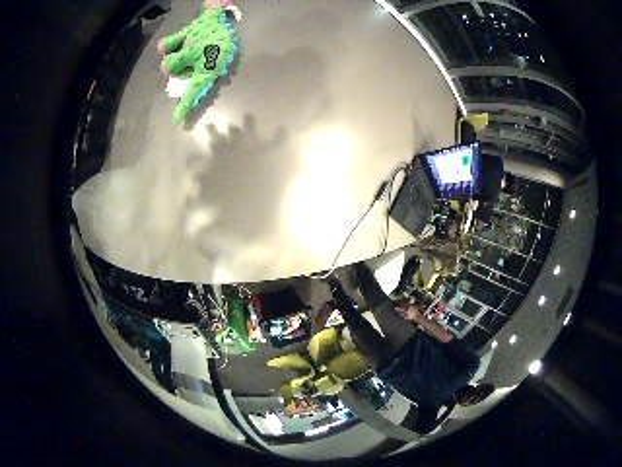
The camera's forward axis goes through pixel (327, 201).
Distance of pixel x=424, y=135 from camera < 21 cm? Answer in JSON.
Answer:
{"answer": false}
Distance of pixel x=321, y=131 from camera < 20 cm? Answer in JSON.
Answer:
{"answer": false}
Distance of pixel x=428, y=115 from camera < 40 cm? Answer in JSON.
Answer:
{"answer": false}
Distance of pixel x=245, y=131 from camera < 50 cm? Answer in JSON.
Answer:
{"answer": true}
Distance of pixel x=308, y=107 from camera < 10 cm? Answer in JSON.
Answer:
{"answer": false}
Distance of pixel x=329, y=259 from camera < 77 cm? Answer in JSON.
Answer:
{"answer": true}
